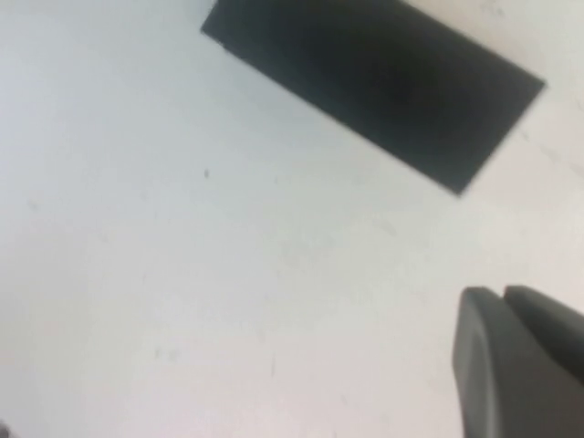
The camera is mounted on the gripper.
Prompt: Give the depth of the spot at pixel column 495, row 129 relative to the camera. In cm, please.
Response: 29.7 centimetres

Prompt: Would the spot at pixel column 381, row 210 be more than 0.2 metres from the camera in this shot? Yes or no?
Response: yes

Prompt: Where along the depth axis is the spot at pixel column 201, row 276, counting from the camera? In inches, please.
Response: 14.0 inches

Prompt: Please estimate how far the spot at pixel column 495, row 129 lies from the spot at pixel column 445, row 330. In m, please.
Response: 0.114 metres

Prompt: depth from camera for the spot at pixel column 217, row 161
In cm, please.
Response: 35.1 centimetres

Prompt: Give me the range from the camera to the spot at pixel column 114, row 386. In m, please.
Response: 0.378 metres

